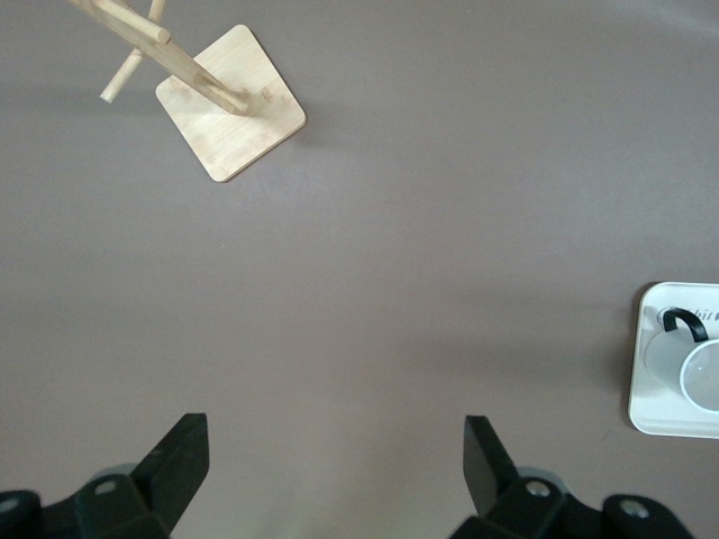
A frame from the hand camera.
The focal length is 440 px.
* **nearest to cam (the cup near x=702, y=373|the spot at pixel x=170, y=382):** The cup near x=702, y=373
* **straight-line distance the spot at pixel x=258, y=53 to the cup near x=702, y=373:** 740 millimeters
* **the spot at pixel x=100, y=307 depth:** 658 millimeters
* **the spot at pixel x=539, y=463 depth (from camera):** 642 millimeters
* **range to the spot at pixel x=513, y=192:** 604 millimeters
